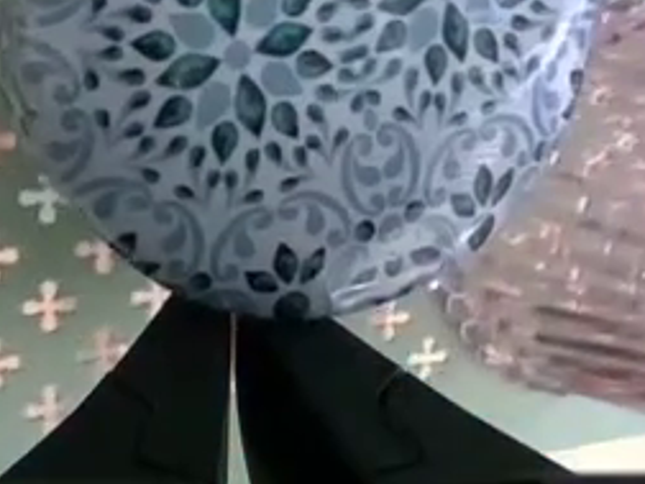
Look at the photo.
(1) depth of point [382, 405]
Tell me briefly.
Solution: Relative to the camera, point [382, 405] sits at a depth of 7.3 centimetres.
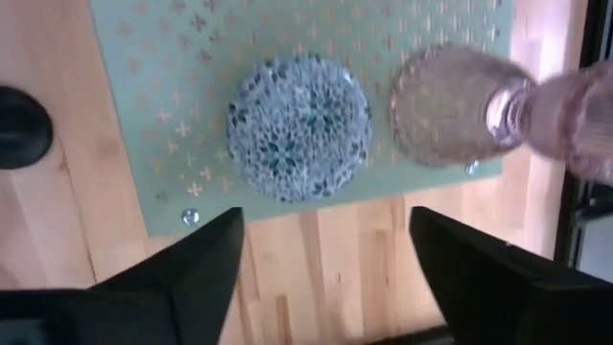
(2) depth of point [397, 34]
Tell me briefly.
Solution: Relative to the camera, point [397, 34] sits at a depth of 16.4 centimetres.
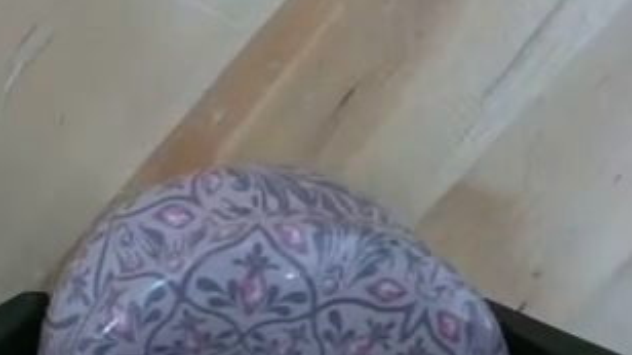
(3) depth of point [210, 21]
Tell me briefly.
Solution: Relative to the camera, point [210, 21] sits at a depth of 9.9 centimetres.
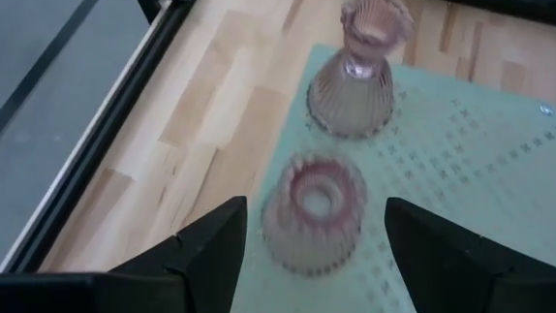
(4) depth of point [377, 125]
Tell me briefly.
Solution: Relative to the camera, point [377, 125] sits at a depth of 25.2 centimetres.
